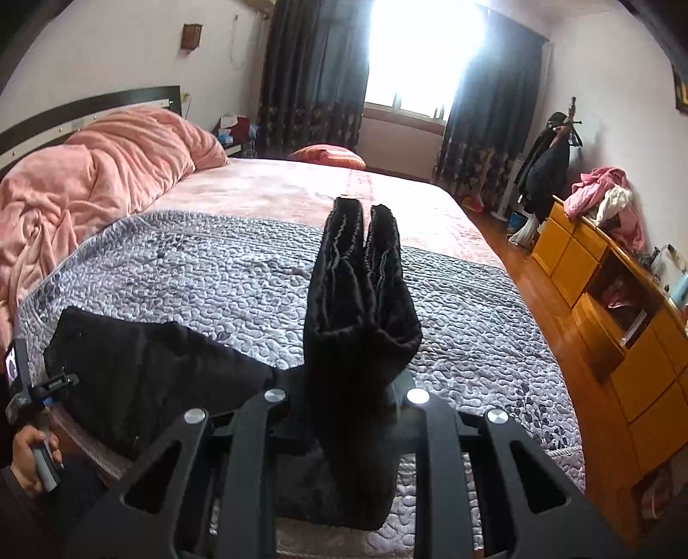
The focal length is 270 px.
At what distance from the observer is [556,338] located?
1.212 metres

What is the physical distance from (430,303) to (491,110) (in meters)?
3.240

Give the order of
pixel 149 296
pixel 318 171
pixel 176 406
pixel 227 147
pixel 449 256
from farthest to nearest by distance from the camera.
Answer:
pixel 227 147, pixel 318 171, pixel 449 256, pixel 149 296, pixel 176 406

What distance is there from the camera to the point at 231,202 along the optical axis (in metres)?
0.903

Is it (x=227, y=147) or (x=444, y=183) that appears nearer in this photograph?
(x=227, y=147)

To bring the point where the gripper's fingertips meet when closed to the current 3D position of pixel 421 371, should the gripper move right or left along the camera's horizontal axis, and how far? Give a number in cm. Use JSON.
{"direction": "right", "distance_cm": 13.5}

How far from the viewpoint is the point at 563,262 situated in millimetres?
1552

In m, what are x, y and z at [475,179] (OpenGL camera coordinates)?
(1.703, 1.319, -2.946)

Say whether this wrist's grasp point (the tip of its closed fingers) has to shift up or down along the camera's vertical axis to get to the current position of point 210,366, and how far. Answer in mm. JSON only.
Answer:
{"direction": "down", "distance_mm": 92}

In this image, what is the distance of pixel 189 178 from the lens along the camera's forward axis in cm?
110.3

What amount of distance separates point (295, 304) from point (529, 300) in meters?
1.716

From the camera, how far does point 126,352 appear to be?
0.319 metres

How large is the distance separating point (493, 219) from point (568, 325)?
6.536ft

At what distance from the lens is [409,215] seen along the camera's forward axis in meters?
1.029

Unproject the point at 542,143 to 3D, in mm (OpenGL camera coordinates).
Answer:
(1917, 1334, -1753)

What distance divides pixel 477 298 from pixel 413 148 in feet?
9.381

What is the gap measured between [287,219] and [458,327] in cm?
62.3

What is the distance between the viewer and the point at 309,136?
9.272 feet

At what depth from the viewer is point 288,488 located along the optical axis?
228 mm

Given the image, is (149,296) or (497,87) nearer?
(149,296)

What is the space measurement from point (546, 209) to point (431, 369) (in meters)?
2.317

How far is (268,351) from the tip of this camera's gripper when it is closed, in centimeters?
33.8

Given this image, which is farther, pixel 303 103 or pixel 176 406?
pixel 303 103

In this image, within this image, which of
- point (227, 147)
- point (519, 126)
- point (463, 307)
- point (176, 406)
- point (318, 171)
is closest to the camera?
point (176, 406)

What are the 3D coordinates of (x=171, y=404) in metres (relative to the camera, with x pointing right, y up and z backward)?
(-0.246, -0.175, -0.287)

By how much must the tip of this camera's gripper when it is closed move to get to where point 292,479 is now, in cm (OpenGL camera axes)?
(-6.1, -19.3, -11.0)

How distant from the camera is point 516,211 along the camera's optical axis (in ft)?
8.854
